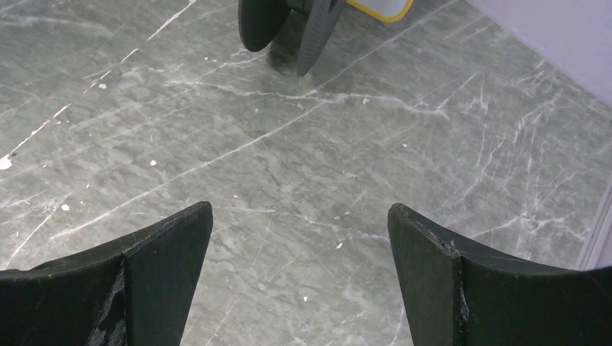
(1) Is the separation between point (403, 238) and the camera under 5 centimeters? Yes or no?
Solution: no
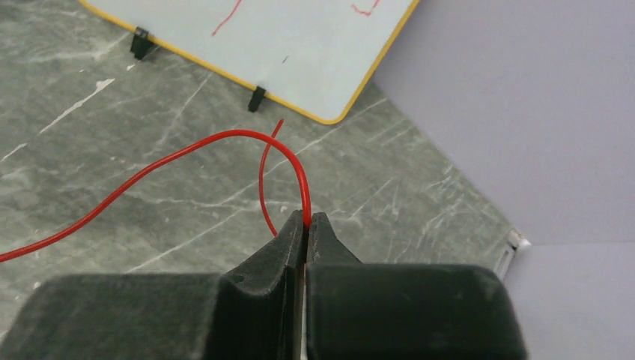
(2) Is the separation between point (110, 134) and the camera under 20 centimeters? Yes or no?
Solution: no
